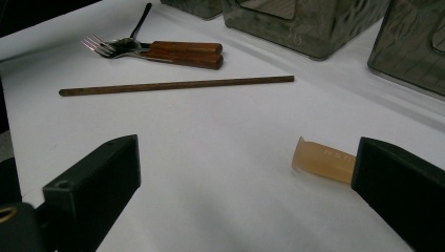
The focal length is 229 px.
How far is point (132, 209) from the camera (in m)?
0.15
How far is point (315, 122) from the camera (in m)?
0.17
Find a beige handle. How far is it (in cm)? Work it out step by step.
Pixel: (322, 159)
Opposite edges: (319, 175), (329, 147)
Size in the image = √((329 - 319)² + (175 - 147)²) = 30 px
Actual size ≈ 1.8 cm
Distance = focal length × actual size / size in the image = 229 × 1.8 / 30 = 13.7 cm
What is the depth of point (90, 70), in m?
0.28
